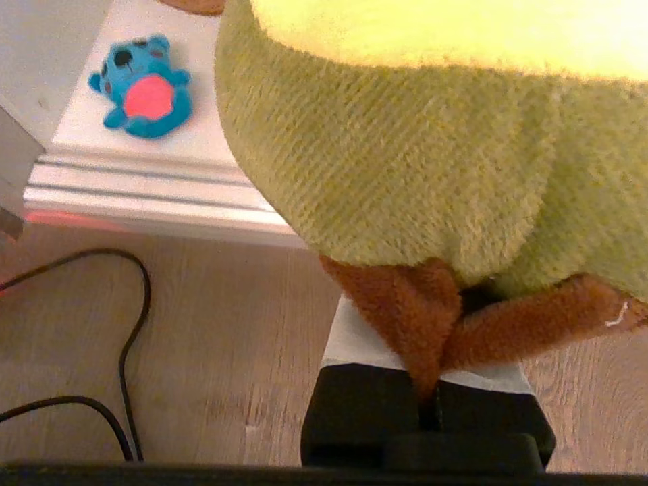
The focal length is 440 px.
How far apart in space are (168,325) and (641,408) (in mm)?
757

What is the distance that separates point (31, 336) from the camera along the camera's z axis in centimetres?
69.3

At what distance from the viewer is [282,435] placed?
63.3 centimetres

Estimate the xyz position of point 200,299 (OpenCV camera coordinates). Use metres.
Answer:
(-0.196, 0.090, 0.712)

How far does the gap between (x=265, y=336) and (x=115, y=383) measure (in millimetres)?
225

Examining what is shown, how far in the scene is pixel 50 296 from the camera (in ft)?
2.35

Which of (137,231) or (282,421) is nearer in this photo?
(282,421)

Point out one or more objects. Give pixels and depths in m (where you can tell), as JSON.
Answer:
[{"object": "green avocado", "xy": [470, 155]}, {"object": "teal monster", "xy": [142, 91], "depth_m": 0.684}]

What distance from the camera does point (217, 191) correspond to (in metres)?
0.70

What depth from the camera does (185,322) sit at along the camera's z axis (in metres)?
0.70

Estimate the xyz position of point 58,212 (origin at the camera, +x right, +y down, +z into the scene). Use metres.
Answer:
(-0.421, -0.048, 0.727)

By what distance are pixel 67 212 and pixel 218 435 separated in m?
0.42

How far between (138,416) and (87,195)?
1.131ft

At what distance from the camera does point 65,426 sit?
0.64m

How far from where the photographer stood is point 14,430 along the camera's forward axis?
25.29 inches

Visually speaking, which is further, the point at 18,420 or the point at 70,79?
the point at 70,79

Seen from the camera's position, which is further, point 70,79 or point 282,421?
point 70,79

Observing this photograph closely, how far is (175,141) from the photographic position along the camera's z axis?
2.395 feet
